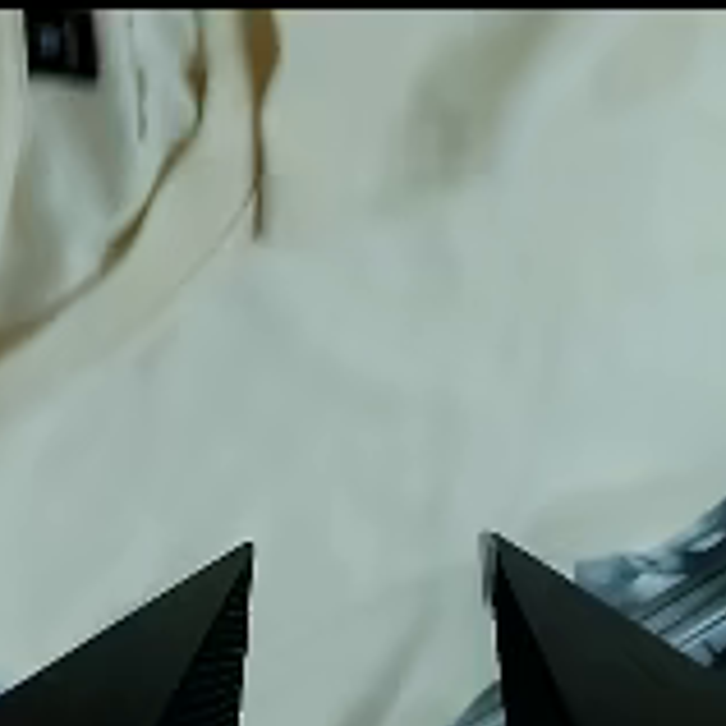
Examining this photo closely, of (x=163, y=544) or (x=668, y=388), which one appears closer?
(x=163, y=544)

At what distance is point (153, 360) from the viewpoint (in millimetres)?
324

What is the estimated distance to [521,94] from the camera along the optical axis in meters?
0.368

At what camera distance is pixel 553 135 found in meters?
0.388

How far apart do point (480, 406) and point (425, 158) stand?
0.375 ft

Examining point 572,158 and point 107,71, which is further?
point 572,158

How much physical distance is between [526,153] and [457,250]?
0.133ft

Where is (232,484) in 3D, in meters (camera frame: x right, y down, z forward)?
(-0.043, 0.040, 0.364)

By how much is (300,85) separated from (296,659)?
0.222m

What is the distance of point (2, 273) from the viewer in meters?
0.277

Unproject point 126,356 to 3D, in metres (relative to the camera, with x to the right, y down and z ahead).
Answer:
(-0.068, -0.002, 0.316)

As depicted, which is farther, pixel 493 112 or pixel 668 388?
pixel 668 388

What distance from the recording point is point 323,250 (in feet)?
1.139

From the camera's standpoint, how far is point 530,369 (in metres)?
0.440

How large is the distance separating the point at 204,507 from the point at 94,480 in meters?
0.045

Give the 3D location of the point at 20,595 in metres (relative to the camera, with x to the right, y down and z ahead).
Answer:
(-0.102, 0.069, 0.327)

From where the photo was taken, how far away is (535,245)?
0.410 metres

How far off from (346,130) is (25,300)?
0.107m

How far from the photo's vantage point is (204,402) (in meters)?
0.343

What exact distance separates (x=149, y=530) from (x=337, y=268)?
103 millimetres

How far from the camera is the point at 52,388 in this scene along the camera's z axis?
304mm
